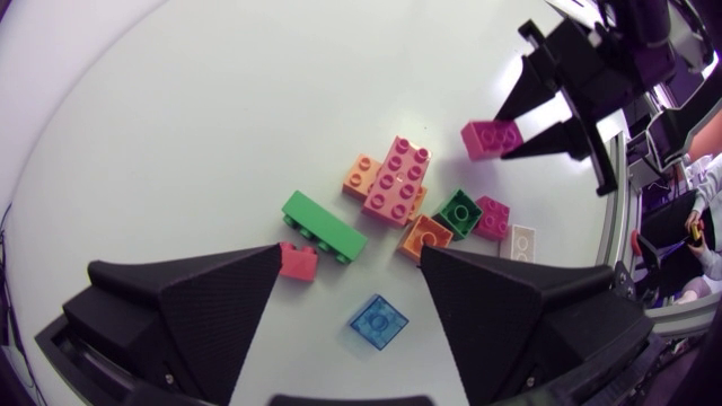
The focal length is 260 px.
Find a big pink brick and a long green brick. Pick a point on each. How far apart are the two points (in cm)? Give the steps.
Big pink brick: at (397, 179), depth: about 18.0 cm
Long green brick: at (324, 226), depth: about 17.6 cm
Offset across the image: about 6.1 cm
Depth offset = 18.0 - 17.6 = 0.4 cm
Total distance = sqrt(offset across the image^2 + depth offset^2) = sqrt(6.1^2 + 0.4^2) = 6.1 cm
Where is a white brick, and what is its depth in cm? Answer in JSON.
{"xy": [521, 241], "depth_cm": 19.1}
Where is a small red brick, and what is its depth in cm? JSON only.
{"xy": [296, 262], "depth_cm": 16.7}
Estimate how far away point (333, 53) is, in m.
0.275
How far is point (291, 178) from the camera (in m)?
0.219
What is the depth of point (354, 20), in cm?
30.2
